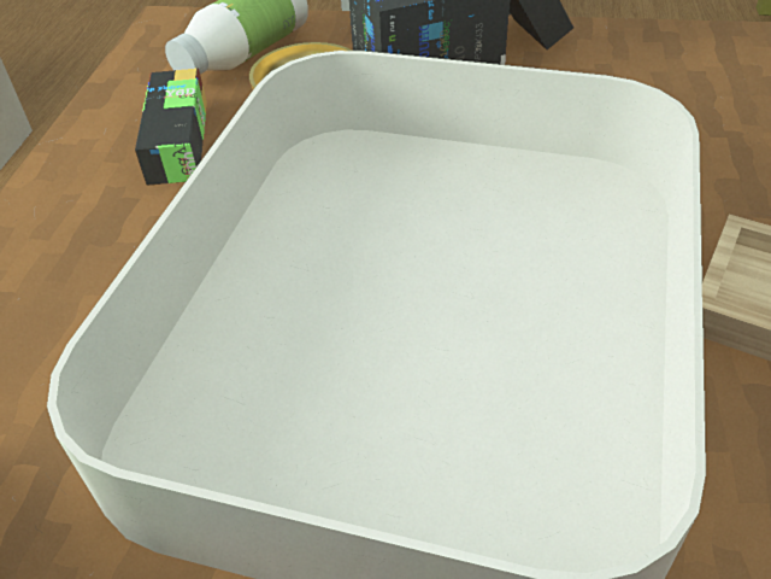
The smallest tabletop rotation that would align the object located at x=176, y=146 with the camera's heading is 4°.
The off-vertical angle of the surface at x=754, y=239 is 0°.
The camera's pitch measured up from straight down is 45°.
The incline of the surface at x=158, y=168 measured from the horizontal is 90°.
